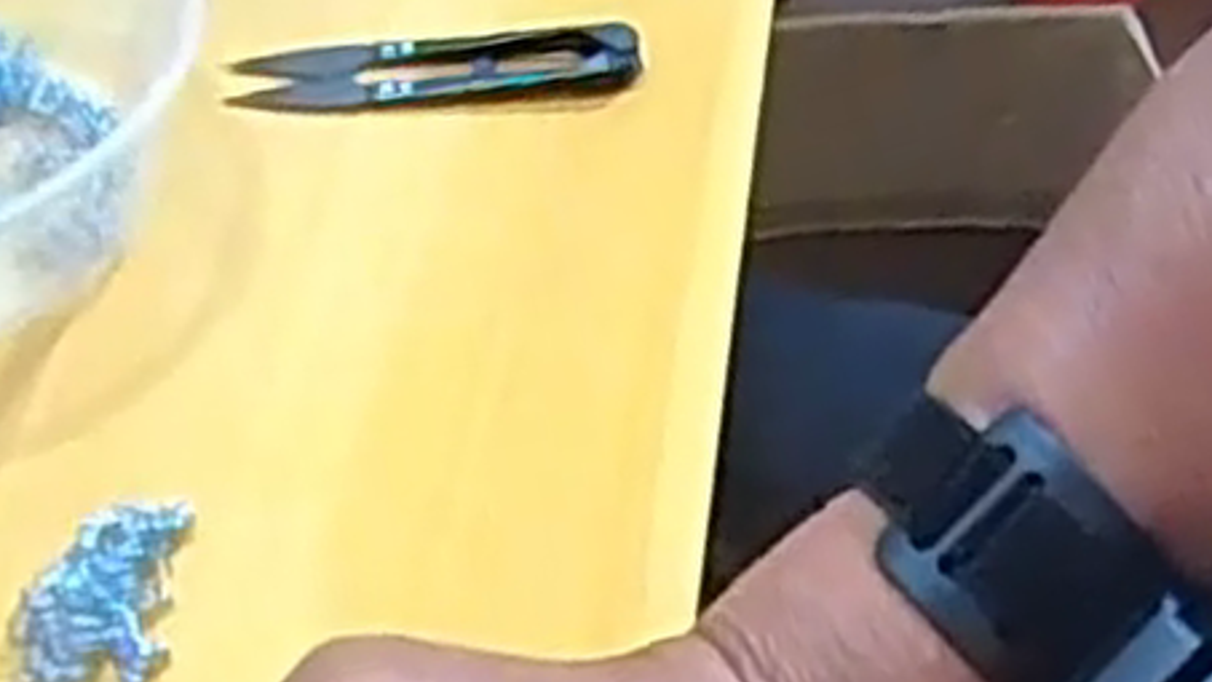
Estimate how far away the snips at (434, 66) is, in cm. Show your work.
Edges: (231, 90), (641, 55)
Real span ≈ 10.7 cm
Apparent span = √((641 − 231)² + (90 − 55)²) = 411 px
Focal length ≈ 1950 px
Distance from the camera = focal length × real span ÷ apparent span = 1950 × 10.7 ÷ 411 = 50.8 cm
